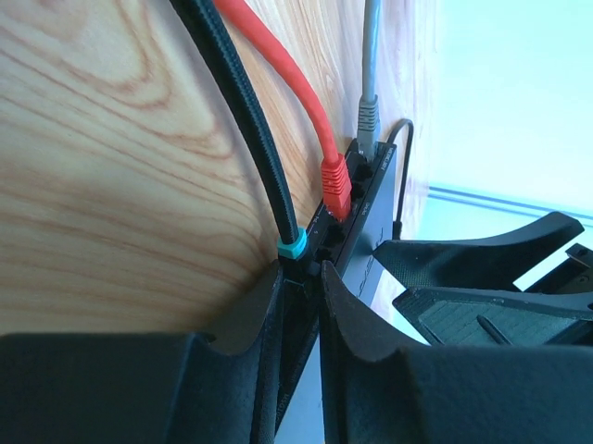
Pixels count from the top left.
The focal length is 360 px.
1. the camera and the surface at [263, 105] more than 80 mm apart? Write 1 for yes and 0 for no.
1
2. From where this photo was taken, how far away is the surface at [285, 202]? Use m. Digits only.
0.116
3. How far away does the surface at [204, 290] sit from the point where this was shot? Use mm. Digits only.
107
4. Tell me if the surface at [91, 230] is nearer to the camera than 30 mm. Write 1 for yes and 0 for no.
0
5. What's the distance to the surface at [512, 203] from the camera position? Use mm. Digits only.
802
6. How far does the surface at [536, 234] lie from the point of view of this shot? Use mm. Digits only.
215
